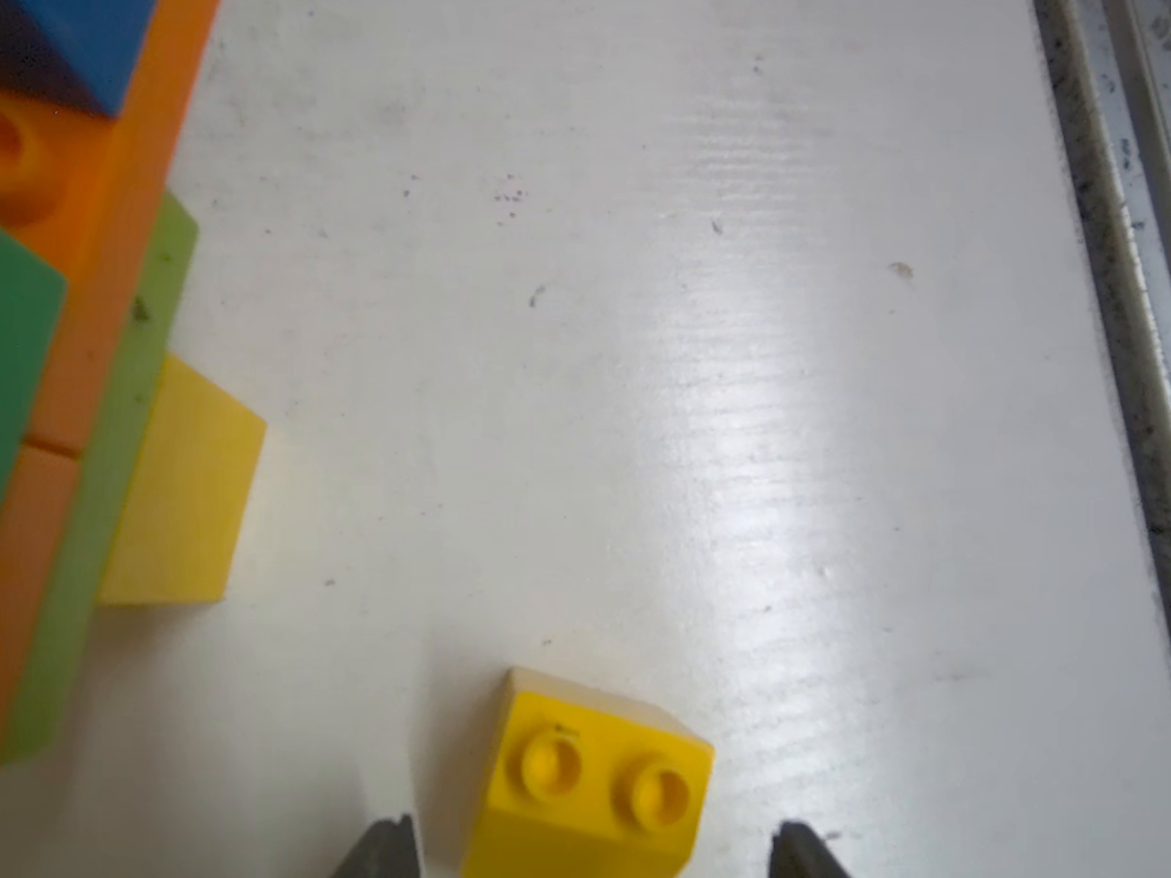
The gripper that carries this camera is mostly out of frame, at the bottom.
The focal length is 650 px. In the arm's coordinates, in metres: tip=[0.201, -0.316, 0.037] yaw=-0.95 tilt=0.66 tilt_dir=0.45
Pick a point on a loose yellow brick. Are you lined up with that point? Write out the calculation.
Loose yellow brick: pixel (586, 795)
Going straight down, the gripper lands at: (594, 855)
Error right in the image ≈ -0.001 m
Error up in the image ≈ 0.008 m
Image right, in the arm's axes = (cos(yaw), sin(yaw)) = (cos(-0.95), sin(-0.95)) = (0.582, -0.813)
Image up, in the arm's axes = (-sin(yaw), cos(yaw)) = (0.813, 0.582)
Move = error right × image right + error up × image up = -0.001 × (0.582, -0.813) + 0.008 × (0.813, 0.582) = (0.006, 0.005) m
Target = tip + move = (0.201, -0.316) + (0.006, 0.005) = (0.207, -0.311) m
Distance to move = √(0.006² + 0.005²) = 0.008 m
Lined up (within 0.02 m)? 0.008 < 0.02, so yes
